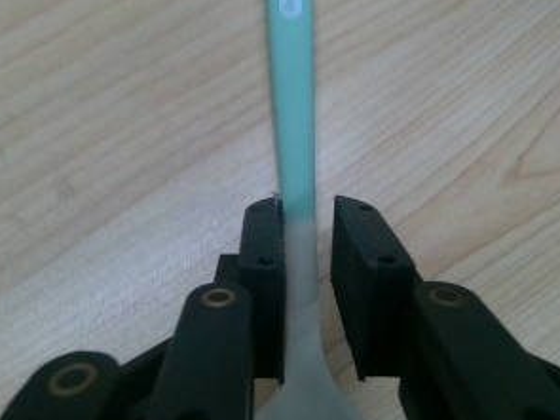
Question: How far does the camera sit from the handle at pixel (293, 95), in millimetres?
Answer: 112mm

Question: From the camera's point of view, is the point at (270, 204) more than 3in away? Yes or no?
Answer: yes

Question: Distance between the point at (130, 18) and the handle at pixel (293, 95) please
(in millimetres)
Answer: 67mm

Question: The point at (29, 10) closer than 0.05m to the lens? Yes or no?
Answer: no

